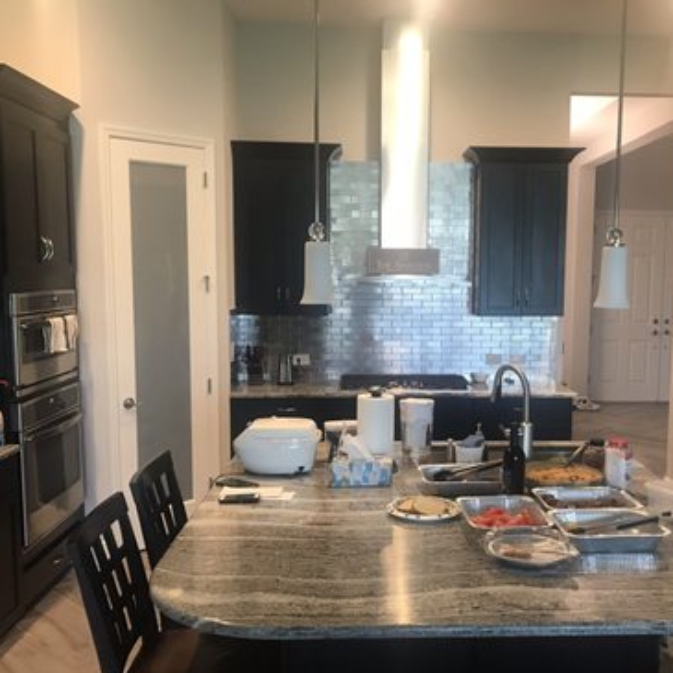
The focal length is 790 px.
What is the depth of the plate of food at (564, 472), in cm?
278.1
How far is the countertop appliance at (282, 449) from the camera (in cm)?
288.3
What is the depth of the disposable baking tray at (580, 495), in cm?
256.1
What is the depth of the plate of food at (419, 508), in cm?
248.8
